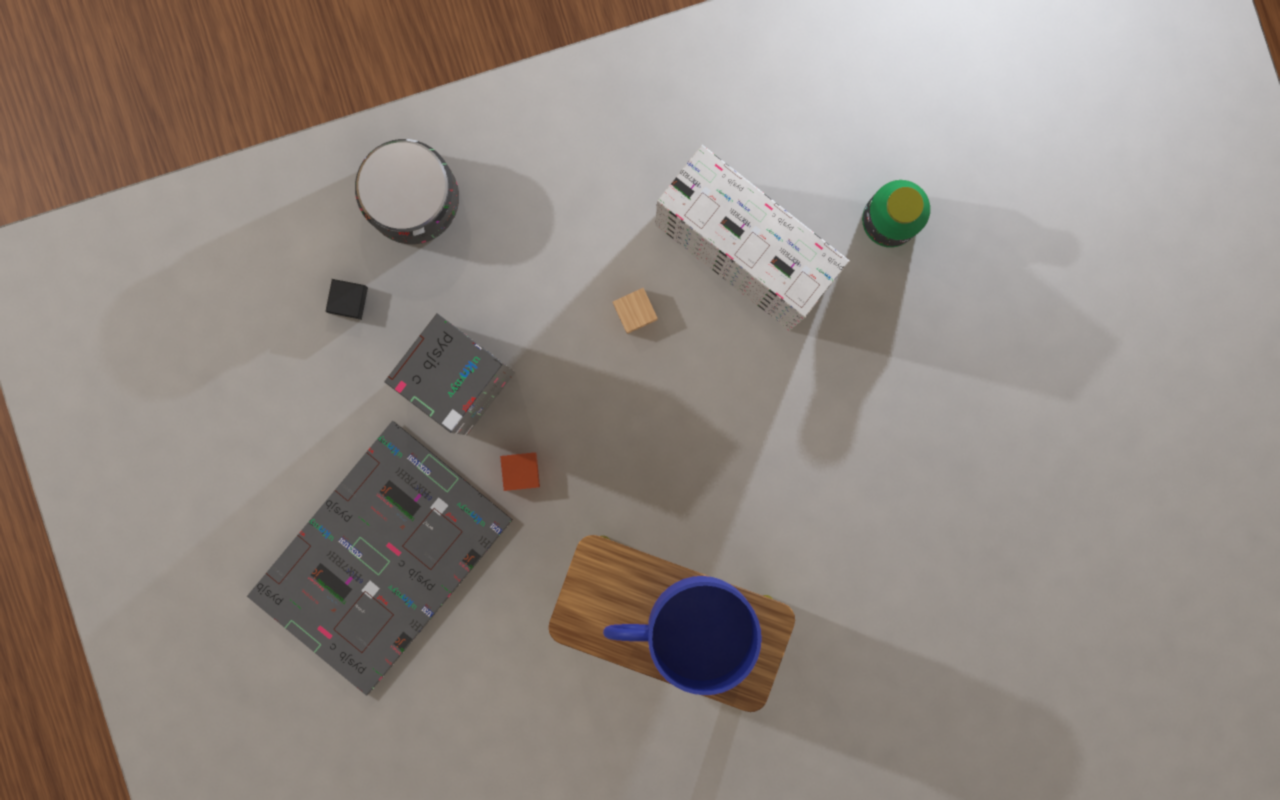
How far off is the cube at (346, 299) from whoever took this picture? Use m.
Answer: 2.40 m.
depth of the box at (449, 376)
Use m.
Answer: 2.21 m.
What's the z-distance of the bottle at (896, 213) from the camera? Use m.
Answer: 2.30 m.
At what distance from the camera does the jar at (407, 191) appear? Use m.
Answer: 2.33 m.
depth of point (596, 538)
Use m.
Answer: 2.28 m.
